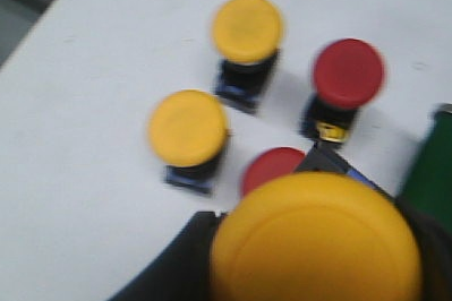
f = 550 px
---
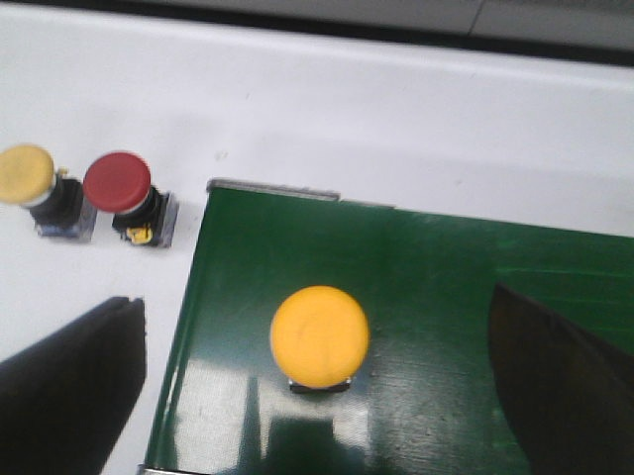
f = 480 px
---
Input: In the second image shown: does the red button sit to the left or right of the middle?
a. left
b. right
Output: a.
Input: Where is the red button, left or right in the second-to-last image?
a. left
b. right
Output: b.
